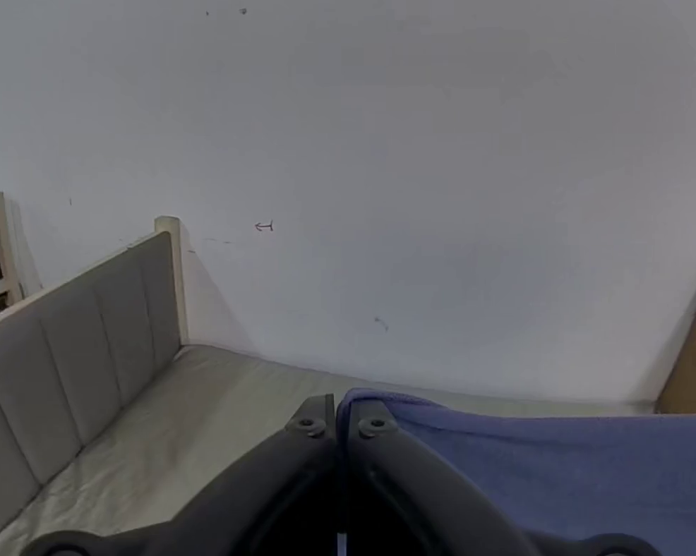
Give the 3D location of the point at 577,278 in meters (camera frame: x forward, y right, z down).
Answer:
(0.901, 0.570, 0.015)

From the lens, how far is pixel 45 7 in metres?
0.833

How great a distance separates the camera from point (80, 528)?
0.542 metres

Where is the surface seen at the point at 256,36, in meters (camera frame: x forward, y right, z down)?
(0.805, -0.216, -0.561)

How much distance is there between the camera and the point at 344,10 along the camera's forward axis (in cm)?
75.0

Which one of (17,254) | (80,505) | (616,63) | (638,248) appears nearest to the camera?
(80,505)

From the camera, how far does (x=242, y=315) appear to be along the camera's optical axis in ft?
3.658

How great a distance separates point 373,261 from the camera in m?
0.979

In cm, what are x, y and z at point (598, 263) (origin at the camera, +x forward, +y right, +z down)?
(87.5, 62.1, -1.9)

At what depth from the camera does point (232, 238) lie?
102.4 cm

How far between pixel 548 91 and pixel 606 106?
0.480ft

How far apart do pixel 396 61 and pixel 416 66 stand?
45 mm

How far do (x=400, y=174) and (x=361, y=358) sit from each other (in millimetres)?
512

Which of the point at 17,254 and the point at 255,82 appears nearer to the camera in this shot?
the point at 255,82

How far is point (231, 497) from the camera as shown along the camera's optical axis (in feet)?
0.222

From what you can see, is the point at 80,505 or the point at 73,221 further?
the point at 73,221

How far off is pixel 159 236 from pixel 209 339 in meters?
0.359

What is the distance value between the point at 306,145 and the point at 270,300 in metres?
0.431

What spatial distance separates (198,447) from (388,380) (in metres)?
0.544

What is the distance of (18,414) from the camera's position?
1.782 feet

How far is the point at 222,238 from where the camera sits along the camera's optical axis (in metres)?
1.030

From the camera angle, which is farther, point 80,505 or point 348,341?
point 348,341

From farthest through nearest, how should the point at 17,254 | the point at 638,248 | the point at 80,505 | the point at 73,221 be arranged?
1. the point at 17,254
2. the point at 73,221
3. the point at 638,248
4. the point at 80,505
